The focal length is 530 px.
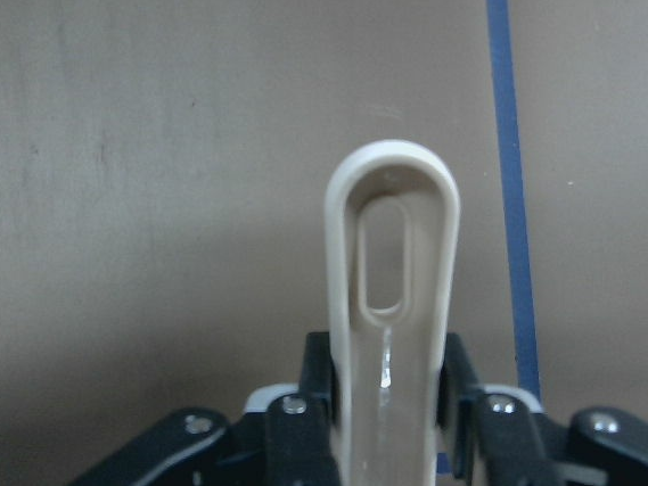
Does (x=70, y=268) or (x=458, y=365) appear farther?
(x=70, y=268)

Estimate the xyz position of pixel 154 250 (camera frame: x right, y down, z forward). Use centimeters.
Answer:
(-7.2, 0.3, 22.8)

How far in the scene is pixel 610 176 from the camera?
235mm

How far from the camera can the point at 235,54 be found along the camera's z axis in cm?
23.2

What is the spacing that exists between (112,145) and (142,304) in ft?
0.228

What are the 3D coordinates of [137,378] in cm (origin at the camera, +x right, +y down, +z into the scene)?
(-7.9, 5.7, 22.5)

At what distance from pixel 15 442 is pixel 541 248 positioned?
240 millimetres

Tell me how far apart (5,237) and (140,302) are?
6.2 centimetres

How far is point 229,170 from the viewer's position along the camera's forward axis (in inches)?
9.04

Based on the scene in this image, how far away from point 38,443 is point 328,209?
17.7 cm

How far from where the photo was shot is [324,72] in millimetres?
233

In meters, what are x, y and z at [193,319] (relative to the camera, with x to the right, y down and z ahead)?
(-0.056, 0.033, 0.227)

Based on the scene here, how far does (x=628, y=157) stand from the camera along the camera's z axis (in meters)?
0.236

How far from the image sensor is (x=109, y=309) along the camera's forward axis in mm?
226

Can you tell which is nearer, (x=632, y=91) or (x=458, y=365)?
(x=458, y=365)

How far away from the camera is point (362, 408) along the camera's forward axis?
15.5cm

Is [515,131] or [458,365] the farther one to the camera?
[515,131]

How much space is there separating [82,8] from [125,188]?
0.080m

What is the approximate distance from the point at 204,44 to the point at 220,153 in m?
0.048

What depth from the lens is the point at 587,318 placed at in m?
0.234

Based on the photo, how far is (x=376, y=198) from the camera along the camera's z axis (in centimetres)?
13.9
